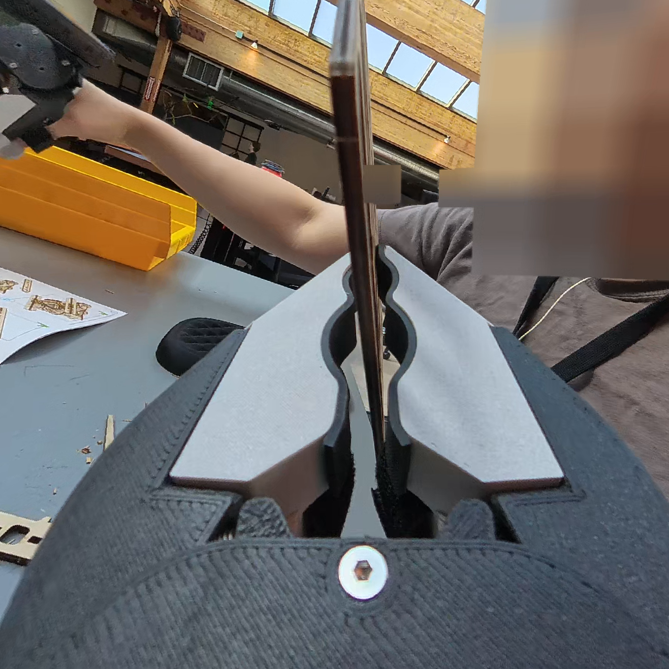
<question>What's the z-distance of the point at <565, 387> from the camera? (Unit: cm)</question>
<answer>7.7 cm</answer>
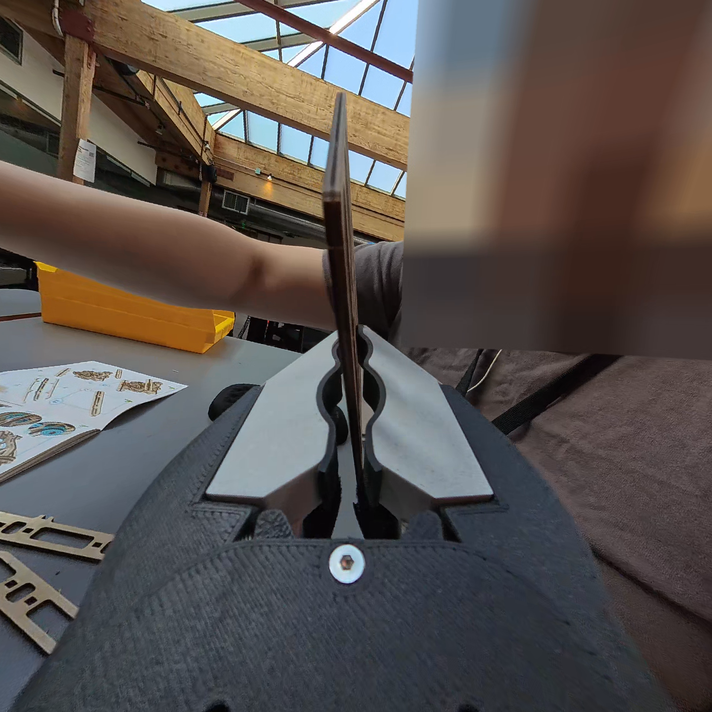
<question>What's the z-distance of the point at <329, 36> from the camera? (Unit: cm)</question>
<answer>372.0 cm</answer>
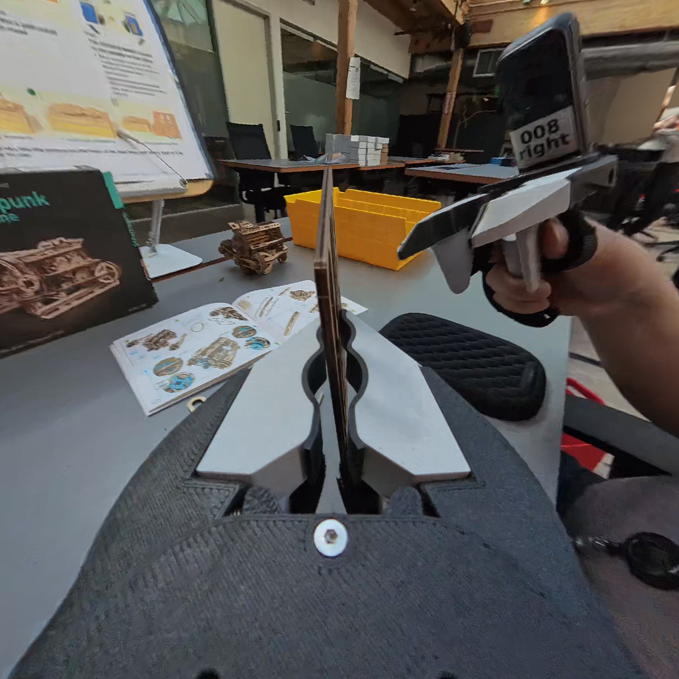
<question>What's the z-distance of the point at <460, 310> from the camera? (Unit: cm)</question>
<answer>44.3 cm</answer>
